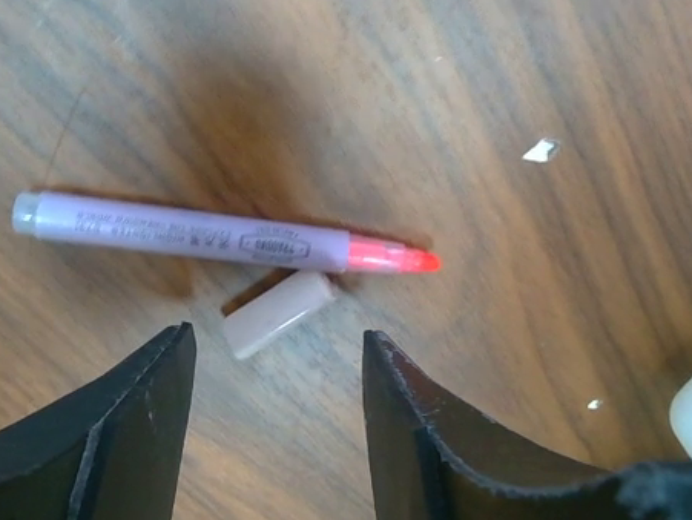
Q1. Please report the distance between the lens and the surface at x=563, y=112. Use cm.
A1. About 15.3 centimeters from the camera.

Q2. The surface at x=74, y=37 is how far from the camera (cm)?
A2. Maybe 12.9 centimeters.

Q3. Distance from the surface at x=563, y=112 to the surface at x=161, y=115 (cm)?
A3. Around 10.0 centimeters, point to point.

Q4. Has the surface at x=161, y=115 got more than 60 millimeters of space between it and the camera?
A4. yes

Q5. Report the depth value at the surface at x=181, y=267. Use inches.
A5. 6.1 inches, roughly.

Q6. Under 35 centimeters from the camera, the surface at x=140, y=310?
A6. yes

